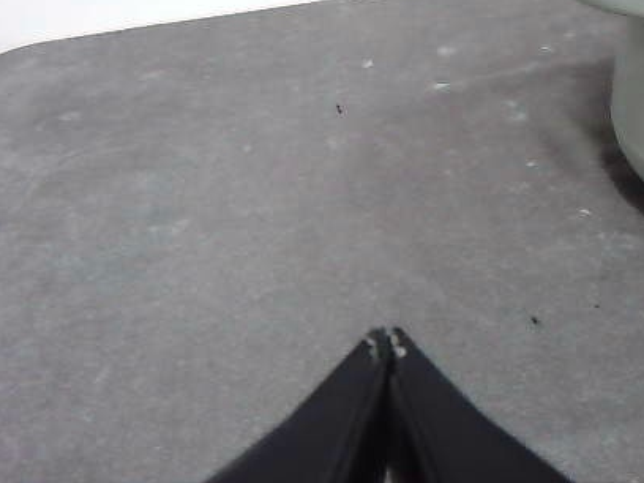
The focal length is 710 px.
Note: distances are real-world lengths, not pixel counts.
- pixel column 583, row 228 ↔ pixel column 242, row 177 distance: 21.5 cm
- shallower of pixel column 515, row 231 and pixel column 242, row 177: Pixel column 515, row 231
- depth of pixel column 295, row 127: 51.0 cm
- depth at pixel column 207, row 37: 71.3 cm
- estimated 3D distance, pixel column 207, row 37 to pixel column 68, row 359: 44.8 cm
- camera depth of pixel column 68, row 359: 34.5 cm
